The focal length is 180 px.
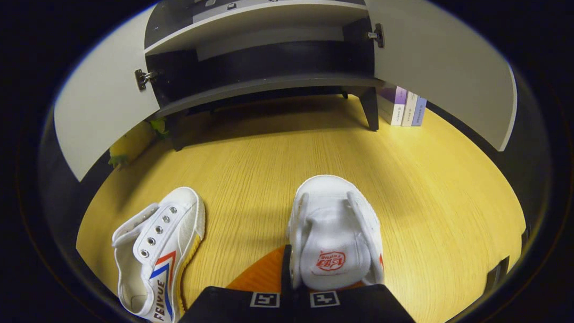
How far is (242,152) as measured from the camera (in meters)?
0.32

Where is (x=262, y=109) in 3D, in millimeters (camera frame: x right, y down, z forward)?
(-76, -180, 499)

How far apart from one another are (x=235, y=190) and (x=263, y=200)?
0.05 m

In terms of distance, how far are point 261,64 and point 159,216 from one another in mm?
488

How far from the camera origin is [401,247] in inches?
5.17

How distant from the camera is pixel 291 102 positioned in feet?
1.70

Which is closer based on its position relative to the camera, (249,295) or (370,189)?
(249,295)

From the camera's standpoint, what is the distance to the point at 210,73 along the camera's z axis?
1.441 feet

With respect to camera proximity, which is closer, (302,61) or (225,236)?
(225,236)

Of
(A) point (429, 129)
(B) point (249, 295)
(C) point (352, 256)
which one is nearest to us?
(B) point (249, 295)

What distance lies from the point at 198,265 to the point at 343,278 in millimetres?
163

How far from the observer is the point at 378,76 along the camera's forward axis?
23.2cm

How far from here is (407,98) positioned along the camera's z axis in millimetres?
301

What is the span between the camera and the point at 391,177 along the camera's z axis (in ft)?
0.71

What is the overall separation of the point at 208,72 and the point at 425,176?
628 mm

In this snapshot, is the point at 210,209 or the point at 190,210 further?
the point at 210,209

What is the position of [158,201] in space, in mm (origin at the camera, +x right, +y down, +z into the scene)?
(-233, 77, 236)

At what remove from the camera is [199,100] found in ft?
0.89

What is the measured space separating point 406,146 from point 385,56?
0.644 ft

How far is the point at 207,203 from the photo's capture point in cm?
22.5

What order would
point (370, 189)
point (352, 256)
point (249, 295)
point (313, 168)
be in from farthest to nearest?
point (313, 168), point (370, 189), point (352, 256), point (249, 295)

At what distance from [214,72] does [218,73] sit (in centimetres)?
1.6

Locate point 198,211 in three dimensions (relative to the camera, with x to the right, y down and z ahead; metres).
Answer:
(-0.107, 0.066, 0.177)
